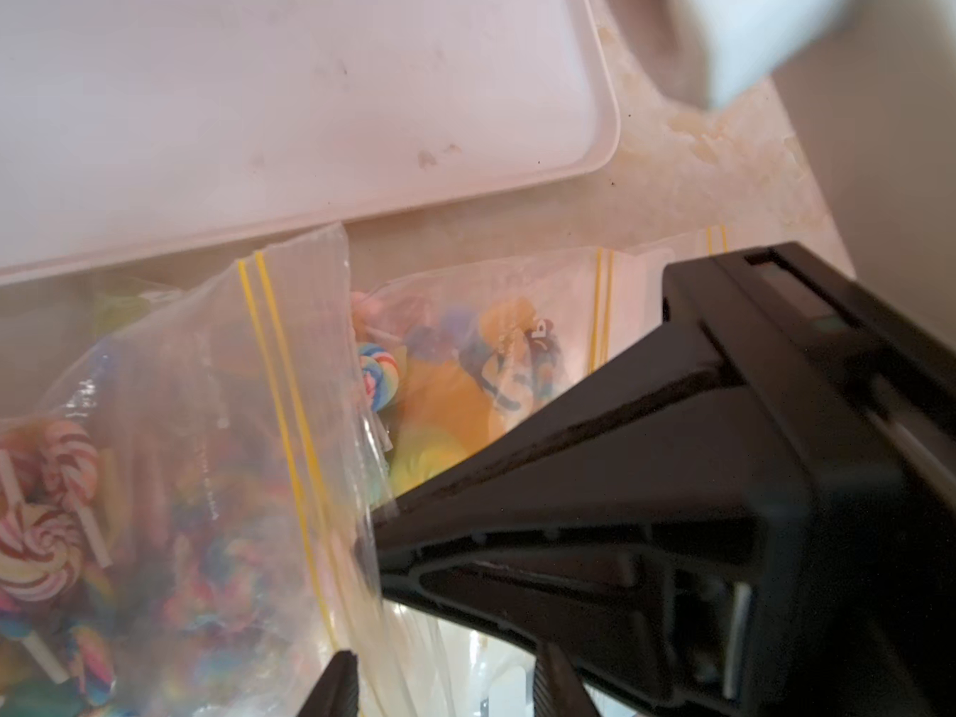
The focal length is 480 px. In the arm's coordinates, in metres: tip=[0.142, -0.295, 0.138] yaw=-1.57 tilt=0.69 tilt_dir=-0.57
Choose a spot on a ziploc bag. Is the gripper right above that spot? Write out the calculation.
Ziploc bag: pixel (65, 598)
Going straight down, the gripper lands at: (323, 550)
Offset right in the image ≈ -0.079 m
Offset up in the image ≈ 0.004 m
Image right, in the arm's axes = (cos(yaw), sin(yaw)) = (cos(-1.57), sin(-1.57)) = (0.001, -1.000)
Image up, in the arm's axes = (-sin(yaw), cos(yaw)) = (1.000, 0.001)
Move = offset right · image right + offset up · image up = -0.079 · (0.001, -1.000) + 0.004 · (1.000, 0.001) = (0.004, 0.079) m
Goal = tip + move = (0.142, -0.295) + (0.004, 0.079) = (0.146, -0.216) m
Distance to move = √(0.004² + 0.079²) = 0.079 m
Lined up (within 0.02 m)? 0.079 ≥ 0.02, so no
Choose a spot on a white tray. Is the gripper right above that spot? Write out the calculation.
White tray: pixel (8, 131)
Going straight down, the gripper lands at: (323, 550)
Offset right in the image ≈ -0.116 m
Offset up in the image ≈ 0.150 m
Image right, in the arm's axes = (cos(yaw), sin(yaw)) = (cos(-1.57), sin(-1.57)) = (0.001, -1.000)
Image up, in the arm's axes = (-sin(yaw), cos(yaw)) = (1.000, 0.001)
Move = offset right · image right + offset up · image up = -0.116 · (0.001, -1.000) + 0.150 · (1.000, 0.001) = (0.150, 0.116) m
Goal = tip + move = (0.142, -0.295) + (0.150, 0.116) = (0.292, -0.179) m
Distance to move = √(0.150² + 0.116²) = 0.190 m
Lined up (within 0.02 m)? 0.190 ≥ 0.02, so no
